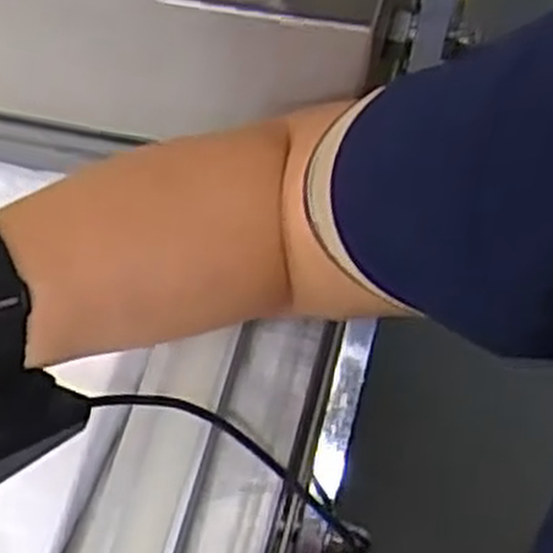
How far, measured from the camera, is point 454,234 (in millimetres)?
321

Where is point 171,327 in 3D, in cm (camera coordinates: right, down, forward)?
(-4.5, 2.2, 40.5)

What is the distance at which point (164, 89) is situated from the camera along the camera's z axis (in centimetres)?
48.0

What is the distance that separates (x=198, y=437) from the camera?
0.447 m

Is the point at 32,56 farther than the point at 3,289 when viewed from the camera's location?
Yes

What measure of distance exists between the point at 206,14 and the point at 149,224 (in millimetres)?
116

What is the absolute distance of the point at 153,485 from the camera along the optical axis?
1.438ft

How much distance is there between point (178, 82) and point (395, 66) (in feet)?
0.366

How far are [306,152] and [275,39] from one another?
61 mm

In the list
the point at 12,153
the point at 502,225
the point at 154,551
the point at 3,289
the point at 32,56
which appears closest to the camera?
the point at 502,225

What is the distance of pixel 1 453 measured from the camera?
35.6cm

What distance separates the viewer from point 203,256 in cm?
38.5

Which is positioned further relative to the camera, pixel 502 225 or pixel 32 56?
pixel 32 56

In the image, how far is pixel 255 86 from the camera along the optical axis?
0.463 meters

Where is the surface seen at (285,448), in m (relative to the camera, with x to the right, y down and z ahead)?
(0.005, 0.087, 0.482)

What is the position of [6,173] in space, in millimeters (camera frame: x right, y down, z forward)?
(-155, -60, 541)

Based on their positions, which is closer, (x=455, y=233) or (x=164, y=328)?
(x=455, y=233)

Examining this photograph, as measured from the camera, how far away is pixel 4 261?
346mm

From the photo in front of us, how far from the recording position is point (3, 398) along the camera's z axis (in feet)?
1.175

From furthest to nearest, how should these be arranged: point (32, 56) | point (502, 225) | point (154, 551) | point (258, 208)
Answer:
point (32, 56)
point (154, 551)
point (258, 208)
point (502, 225)

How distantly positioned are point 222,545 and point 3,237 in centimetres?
19.9

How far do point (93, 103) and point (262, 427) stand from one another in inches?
7.50
